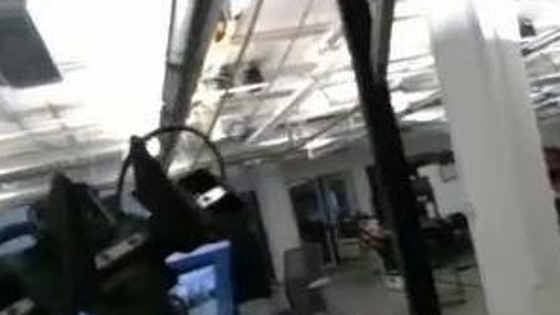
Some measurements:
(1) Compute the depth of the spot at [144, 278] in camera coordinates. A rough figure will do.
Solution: 38 centimeters
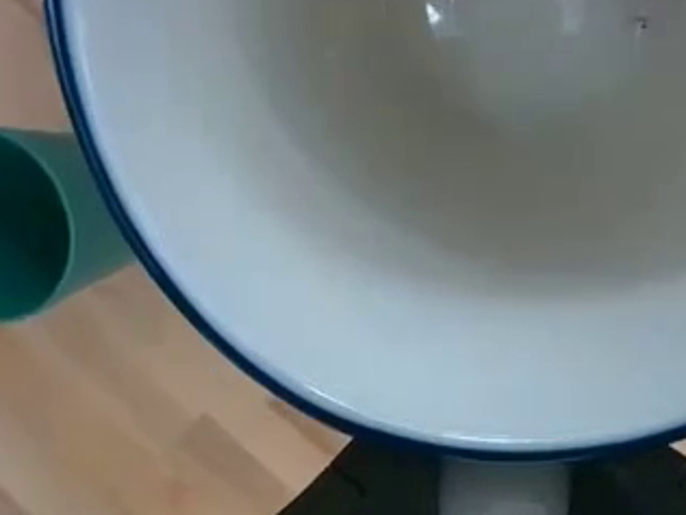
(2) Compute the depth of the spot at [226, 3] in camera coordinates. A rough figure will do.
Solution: 11 centimeters
